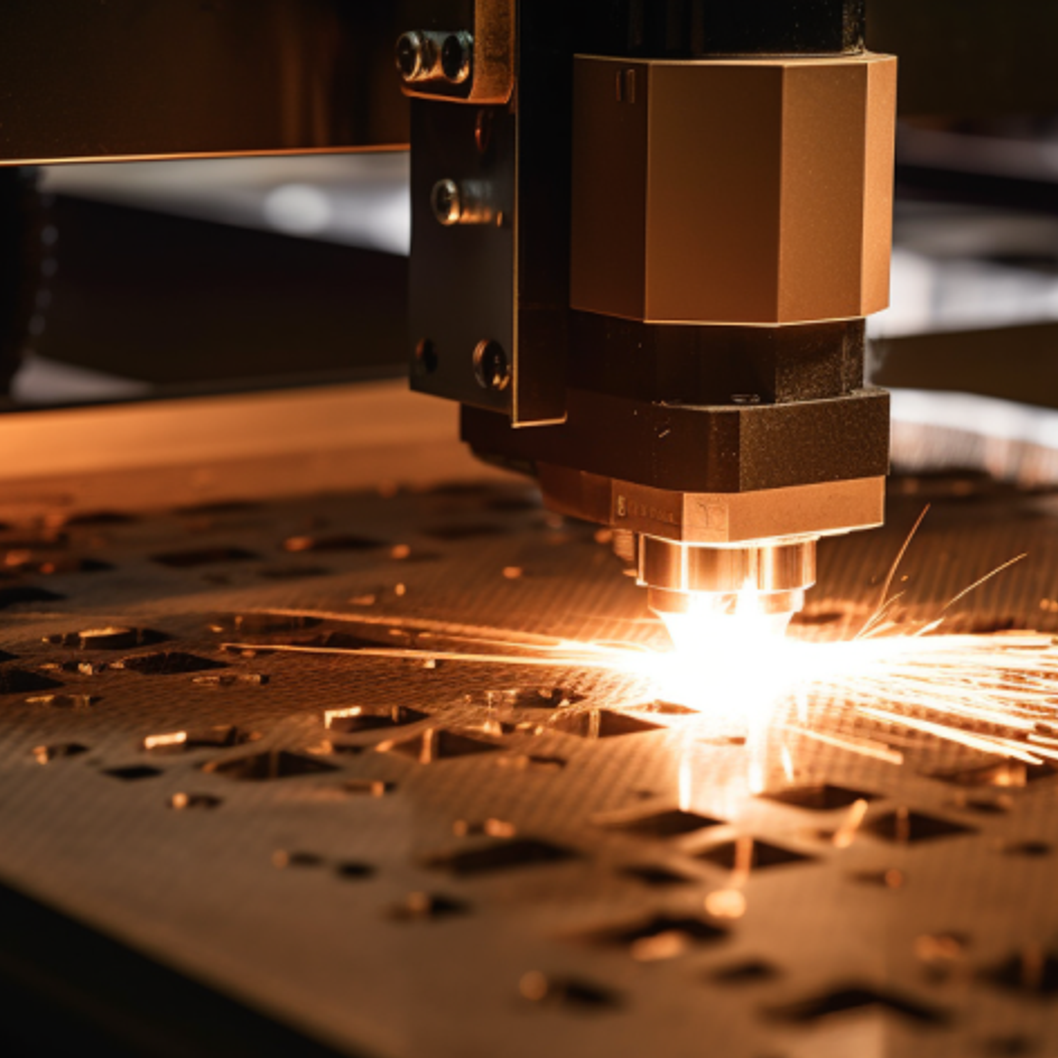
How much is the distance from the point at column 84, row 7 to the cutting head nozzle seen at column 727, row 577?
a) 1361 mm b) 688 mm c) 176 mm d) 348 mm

c

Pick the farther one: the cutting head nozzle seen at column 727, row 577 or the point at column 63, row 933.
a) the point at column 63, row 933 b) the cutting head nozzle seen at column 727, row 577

b

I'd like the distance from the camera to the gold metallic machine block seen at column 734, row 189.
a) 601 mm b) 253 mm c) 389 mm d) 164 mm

a

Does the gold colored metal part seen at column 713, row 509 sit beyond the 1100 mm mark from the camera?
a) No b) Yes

a

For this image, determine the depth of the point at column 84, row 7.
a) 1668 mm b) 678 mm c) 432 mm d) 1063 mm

b

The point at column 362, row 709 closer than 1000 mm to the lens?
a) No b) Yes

b

